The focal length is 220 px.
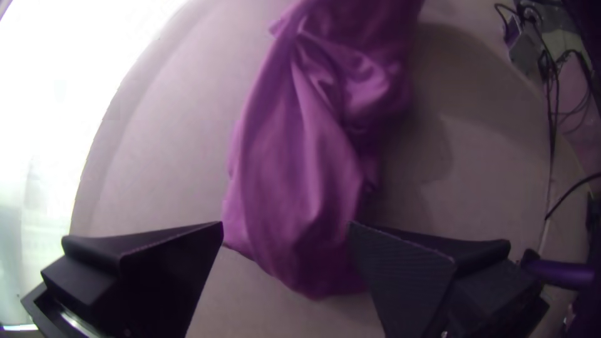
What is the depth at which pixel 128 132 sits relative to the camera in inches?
10.82

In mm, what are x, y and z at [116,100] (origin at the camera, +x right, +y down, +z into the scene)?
(-327, -141, 306)

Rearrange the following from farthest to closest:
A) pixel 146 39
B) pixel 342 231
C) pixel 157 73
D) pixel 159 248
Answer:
pixel 146 39, pixel 157 73, pixel 342 231, pixel 159 248

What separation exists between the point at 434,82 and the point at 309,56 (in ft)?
0.494

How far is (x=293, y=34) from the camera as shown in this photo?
0.539 ft

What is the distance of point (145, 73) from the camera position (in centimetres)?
29.6

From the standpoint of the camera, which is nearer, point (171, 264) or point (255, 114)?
point (171, 264)

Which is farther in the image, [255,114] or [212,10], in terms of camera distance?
[212,10]

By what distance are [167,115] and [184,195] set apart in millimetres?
119

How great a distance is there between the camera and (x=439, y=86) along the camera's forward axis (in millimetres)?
185

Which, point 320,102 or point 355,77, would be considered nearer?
point 320,102

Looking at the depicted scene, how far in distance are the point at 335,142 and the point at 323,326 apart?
0.565 feet

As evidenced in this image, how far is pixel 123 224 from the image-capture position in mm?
245

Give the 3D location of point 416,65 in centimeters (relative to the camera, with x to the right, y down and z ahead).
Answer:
(15.2, -12.6, 19.5)

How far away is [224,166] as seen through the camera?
222 millimetres

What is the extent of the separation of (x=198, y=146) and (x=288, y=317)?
0.685ft

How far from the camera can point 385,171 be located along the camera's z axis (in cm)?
18.5

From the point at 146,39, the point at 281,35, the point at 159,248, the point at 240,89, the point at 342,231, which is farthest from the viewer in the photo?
the point at 146,39

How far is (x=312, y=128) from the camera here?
13.7cm

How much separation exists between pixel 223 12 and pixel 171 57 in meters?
0.116

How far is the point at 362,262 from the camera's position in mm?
93

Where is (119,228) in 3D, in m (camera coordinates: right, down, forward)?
(-0.250, 0.084, 0.246)

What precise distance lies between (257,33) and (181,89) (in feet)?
0.430
